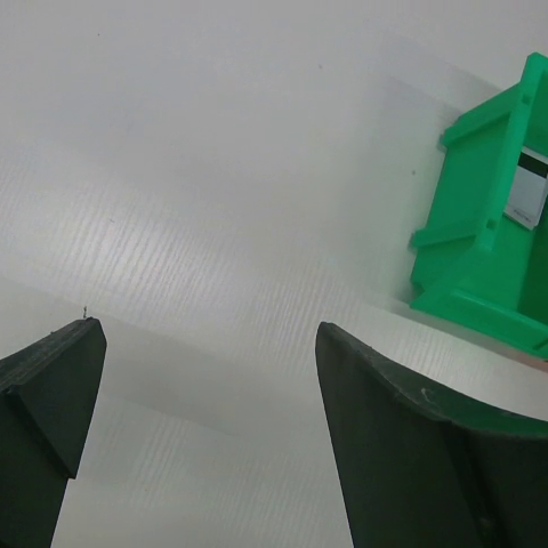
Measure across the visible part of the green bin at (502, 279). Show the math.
True span ≈ 17.2 cm
Edge pixels: (496, 96), (496, 338)
Span in pixels = 338 - 96 = 242 px
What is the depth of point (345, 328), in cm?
33.1
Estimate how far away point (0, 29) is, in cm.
30.2
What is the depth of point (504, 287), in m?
0.359
